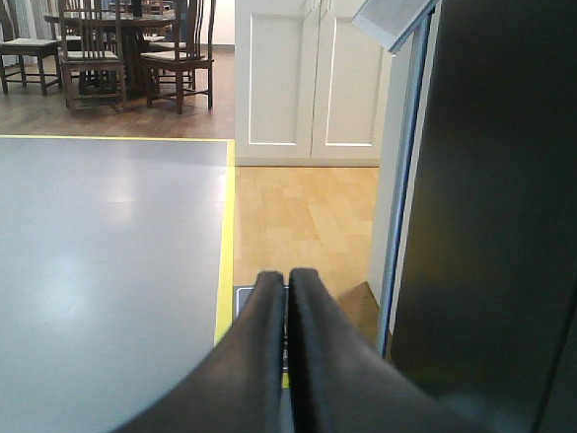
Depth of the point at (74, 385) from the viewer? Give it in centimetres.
128.2 cm
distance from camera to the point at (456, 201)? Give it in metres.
1.073 m
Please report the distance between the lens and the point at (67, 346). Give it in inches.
55.5 in
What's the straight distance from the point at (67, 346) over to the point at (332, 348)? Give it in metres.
1.510 m
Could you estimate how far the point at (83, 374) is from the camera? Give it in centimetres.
132.1 cm
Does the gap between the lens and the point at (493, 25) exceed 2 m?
no
